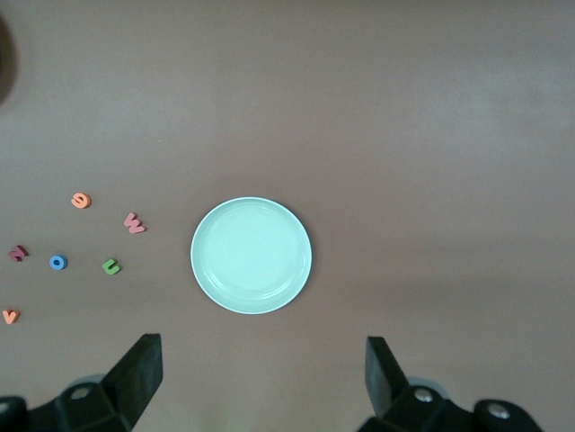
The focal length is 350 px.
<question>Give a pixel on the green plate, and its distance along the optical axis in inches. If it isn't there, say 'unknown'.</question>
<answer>(251, 256), 23.3 inches</answer>
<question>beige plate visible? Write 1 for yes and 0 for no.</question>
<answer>0</answer>
